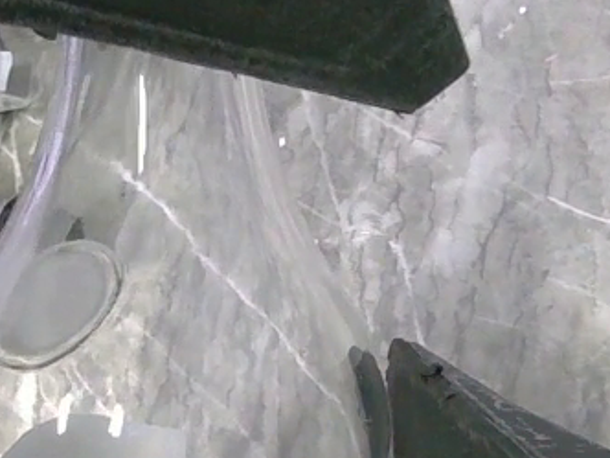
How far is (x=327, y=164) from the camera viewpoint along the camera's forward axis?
298 millimetres

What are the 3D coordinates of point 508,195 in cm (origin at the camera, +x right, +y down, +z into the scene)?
(6.3, -1.0, 26.3)

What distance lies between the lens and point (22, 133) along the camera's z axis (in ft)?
1.258

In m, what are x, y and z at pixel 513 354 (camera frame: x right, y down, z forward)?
(0.059, 0.037, 0.240)

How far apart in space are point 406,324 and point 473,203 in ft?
0.149

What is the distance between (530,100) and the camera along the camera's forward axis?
275 millimetres

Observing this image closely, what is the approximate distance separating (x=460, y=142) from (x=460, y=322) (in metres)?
0.064

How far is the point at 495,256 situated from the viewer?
0.256 meters

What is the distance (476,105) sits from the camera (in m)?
0.283

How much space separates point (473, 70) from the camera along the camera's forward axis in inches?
11.44

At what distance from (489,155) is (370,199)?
1.64 inches

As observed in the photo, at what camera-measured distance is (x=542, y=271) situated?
0.248 metres

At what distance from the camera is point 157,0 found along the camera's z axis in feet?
0.323

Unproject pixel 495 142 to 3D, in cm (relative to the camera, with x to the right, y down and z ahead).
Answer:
(6.1, -2.8, 27.4)

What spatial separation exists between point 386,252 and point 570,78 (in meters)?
0.081

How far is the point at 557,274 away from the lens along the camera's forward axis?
0.806 feet
